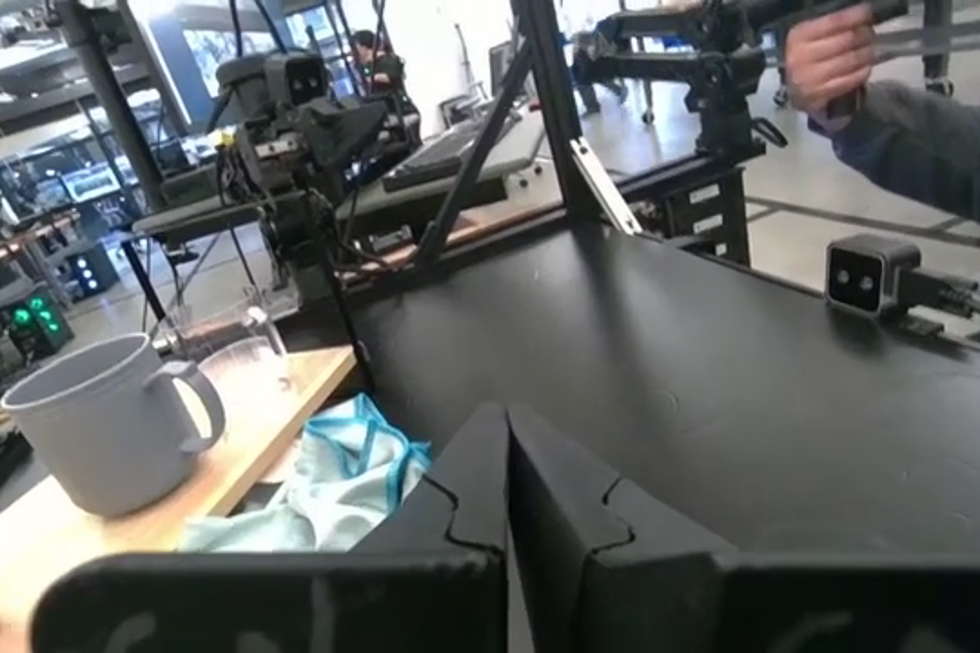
Query: What's the cup at (x=97, y=409)'s width (centimeters)?
Result: around 10.6 cm
Query: What is the direct line distance between the light blue cloth at (x=360, y=468) and the cup at (x=97, y=409) (centimeters)?
Result: around 15.5 cm
Query: how far away is the cup at (x=97, y=409) from the camera in this shot
Use centimeters.
Result: around 33.3 cm
Query: camera to the light blue cloth at (x=360, y=468) distance pls
Use centimeters.
Result: around 36.4 cm
